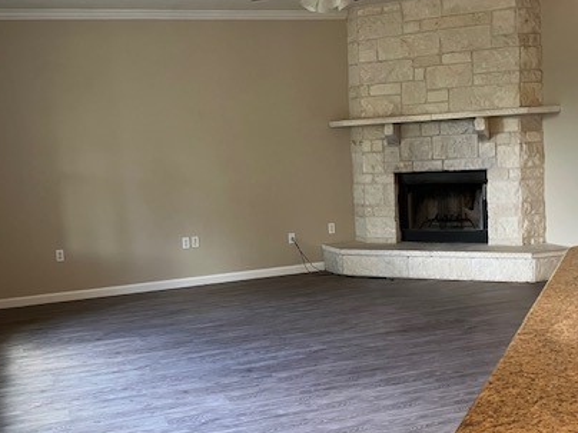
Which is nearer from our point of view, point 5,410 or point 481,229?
point 5,410

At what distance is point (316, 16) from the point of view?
710 cm

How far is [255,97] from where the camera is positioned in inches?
274

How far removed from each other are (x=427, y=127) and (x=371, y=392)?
3.79 meters

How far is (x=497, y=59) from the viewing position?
6522 mm

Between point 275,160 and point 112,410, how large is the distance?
3.83 meters

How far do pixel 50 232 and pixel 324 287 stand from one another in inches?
100

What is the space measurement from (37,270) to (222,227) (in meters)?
1.76

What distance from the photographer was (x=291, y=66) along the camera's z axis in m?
7.07

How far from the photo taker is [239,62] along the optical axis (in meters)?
6.89

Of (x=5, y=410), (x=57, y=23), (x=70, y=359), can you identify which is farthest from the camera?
(x=57, y=23)

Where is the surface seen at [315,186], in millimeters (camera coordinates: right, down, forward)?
(273, -312, 7273)

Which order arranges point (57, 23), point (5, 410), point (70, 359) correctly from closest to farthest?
point (5, 410), point (70, 359), point (57, 23)

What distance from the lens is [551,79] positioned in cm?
646

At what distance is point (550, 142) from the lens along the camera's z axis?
6.58 m

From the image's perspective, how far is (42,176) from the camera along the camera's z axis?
20.8ft

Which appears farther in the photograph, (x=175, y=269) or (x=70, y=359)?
(x=175, y=269)

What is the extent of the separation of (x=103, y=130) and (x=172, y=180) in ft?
2.59

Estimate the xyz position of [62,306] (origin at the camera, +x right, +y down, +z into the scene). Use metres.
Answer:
(-2.01, 0.80, 6.23)

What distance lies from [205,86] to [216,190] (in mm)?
1018

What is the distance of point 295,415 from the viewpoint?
351 cm

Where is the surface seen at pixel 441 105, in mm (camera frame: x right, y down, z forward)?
(1471, -1079, 6796)

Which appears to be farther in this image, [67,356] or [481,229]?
[481,229]
